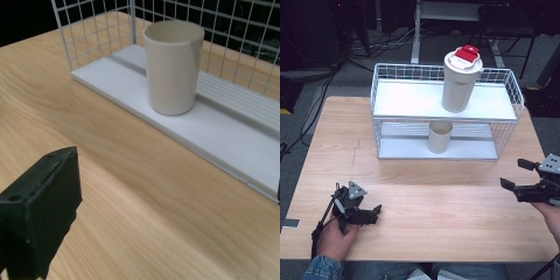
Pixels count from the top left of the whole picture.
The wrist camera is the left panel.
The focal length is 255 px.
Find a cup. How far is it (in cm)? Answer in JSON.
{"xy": [173, 67], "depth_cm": 29.2}
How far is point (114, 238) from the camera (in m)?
0.241
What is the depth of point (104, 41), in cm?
55.6
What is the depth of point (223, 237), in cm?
24.1
